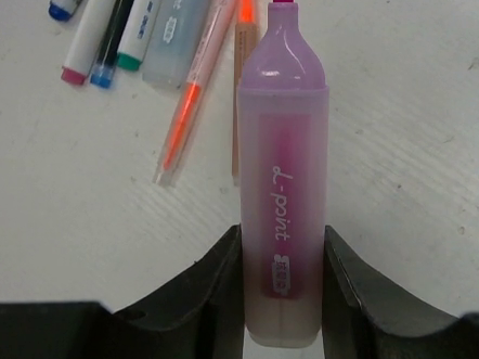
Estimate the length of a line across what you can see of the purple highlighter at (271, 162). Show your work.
True size ≈ 2.3 cm
Endpoints: (240, 162), (325, 162)
Apparent size = 325 - 240 = 85 px
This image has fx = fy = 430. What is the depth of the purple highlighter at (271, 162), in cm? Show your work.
Depth = focal length × true size / apparent size = 430 × 2.3 / 85 = 11.6 cm
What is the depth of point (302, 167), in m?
0.111
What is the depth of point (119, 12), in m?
0.222
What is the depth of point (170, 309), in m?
0.076
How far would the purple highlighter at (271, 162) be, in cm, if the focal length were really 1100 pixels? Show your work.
Depth = focal length × true size / apparent size = 1100 × 2.3 / 85 = 29.8 cm
